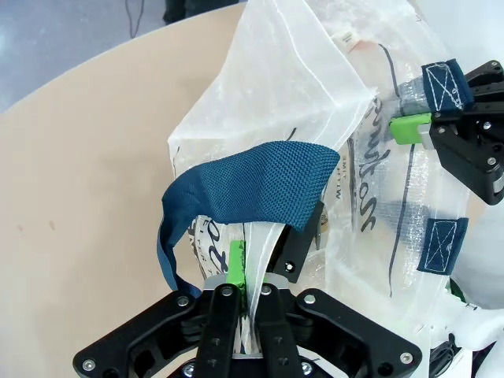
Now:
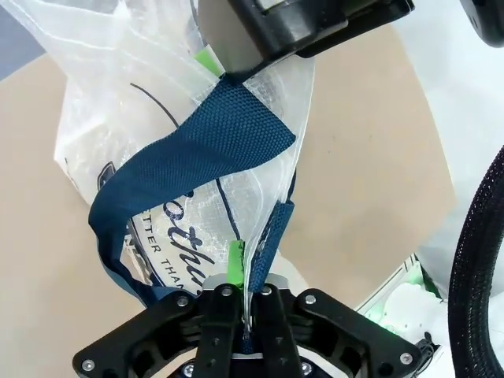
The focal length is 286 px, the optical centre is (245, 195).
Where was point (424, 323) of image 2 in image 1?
[450, 325]
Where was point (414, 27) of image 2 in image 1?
[452, 36]
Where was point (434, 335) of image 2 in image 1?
[458, 337]
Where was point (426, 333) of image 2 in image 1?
[450, 335]
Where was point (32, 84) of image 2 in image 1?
[95, 76]
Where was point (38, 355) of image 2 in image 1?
[86, 339]
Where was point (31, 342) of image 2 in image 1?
[81, 326]
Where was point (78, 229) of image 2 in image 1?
[140, 218]
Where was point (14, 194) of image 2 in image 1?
[75, 183]
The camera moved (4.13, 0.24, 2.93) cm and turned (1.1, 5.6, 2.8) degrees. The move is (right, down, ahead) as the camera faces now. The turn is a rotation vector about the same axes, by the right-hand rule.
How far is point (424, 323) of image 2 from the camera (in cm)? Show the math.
Same point in image 1: (450, 325)
Lens distortion: too large to triangulate
Depth ≈ 66.2 cm
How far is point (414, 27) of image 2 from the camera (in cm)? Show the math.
Same point in image 1: (452, 36)
Lens distortion: too large to triangulate
Depth ≈ 79.3 cm
